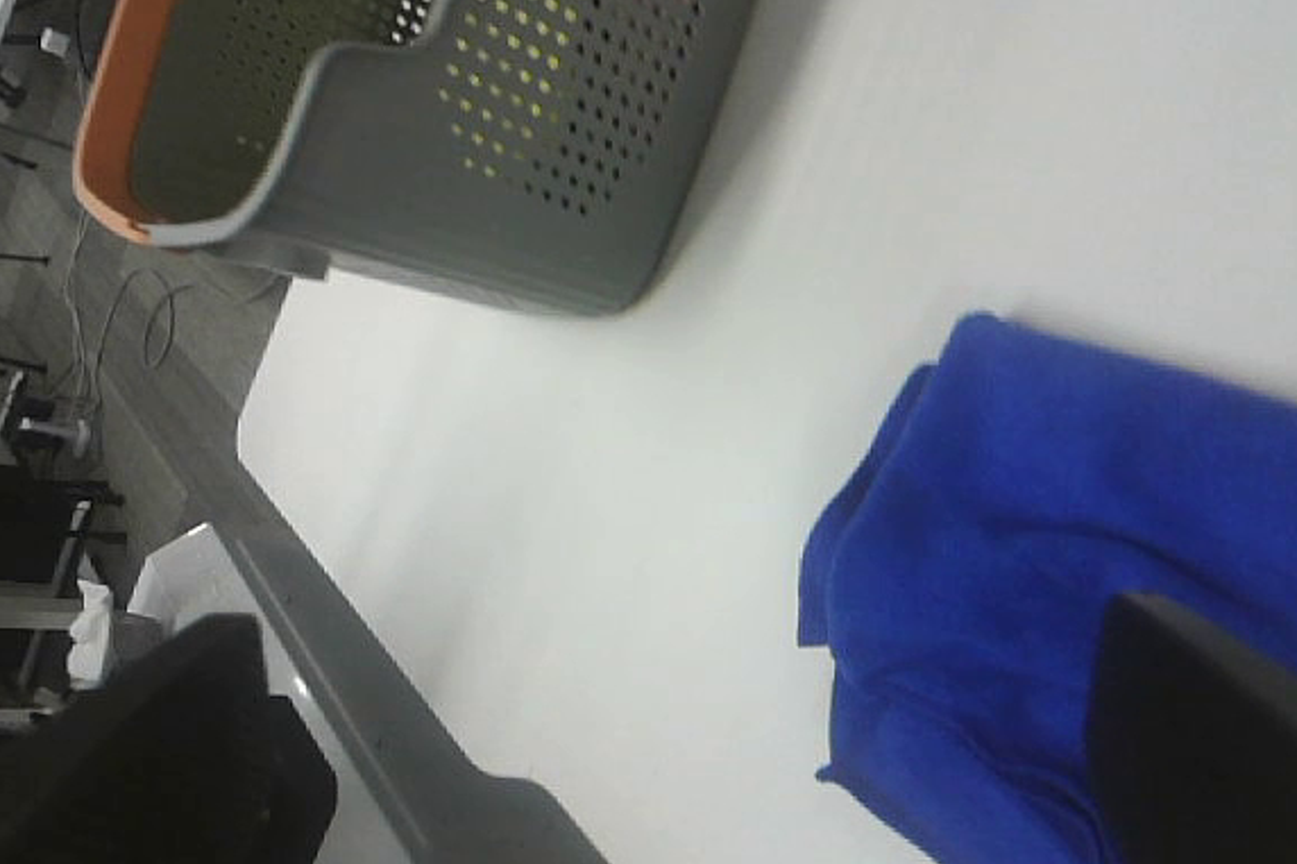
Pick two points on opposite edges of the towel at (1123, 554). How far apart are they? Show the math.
Actual span ≈ 16.4 cm
Edge pixels: (909, 839), (1247, 392)
Span in the image = √((1247 - 909)² + (839 - 392)²) = 560 px
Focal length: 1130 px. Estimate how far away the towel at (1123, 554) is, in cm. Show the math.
Distance from the camera = focal length × actual span / span in the image = 1130 × 16.4 / 560 = 33.1 cm
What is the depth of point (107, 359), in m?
2.707
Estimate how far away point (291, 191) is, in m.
0.334
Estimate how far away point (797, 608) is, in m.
0.400
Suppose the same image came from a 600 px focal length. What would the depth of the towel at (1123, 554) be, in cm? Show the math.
Distance from the camera = focal length × actual span / span in the image = 600 × 16.4 / 560 = 17.6 cm
